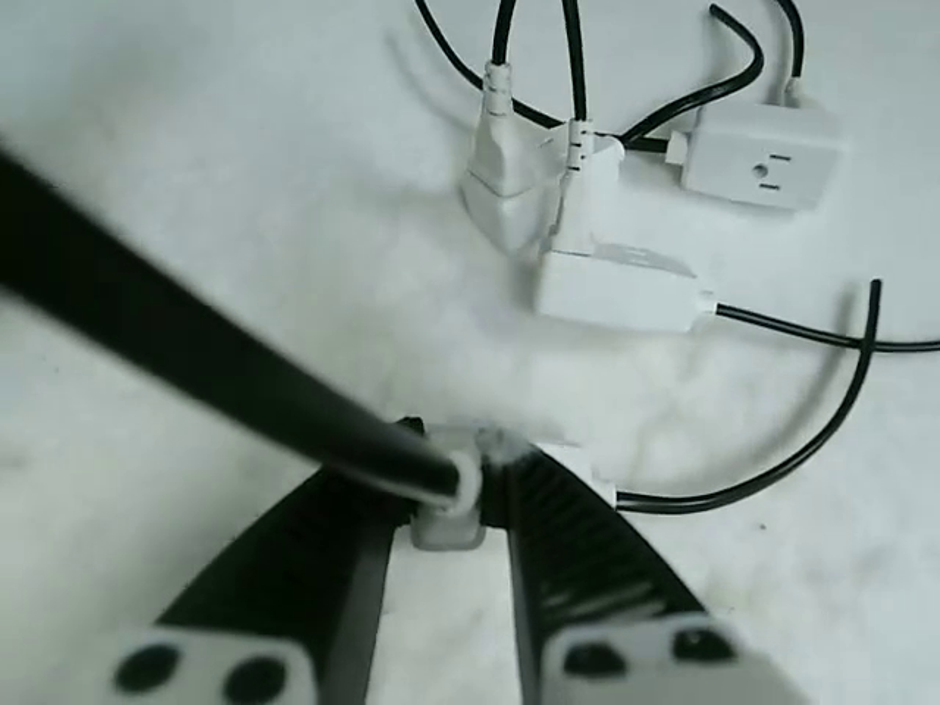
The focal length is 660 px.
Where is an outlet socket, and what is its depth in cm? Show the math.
Location: (764, 154)
Opposite edges: (687, 145), (834, 164)
Size in pixels = sqrt((834 - 687)^2 + (164 - 145)^2) = 148 px
Physical size ≈ 4.8 cm
Depth = focal length * physical size / size in pixels = 660 * 4.8 / 148 = 21.4 cm
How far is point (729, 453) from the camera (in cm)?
20.4
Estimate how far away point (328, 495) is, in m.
0.110
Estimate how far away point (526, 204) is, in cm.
21.4
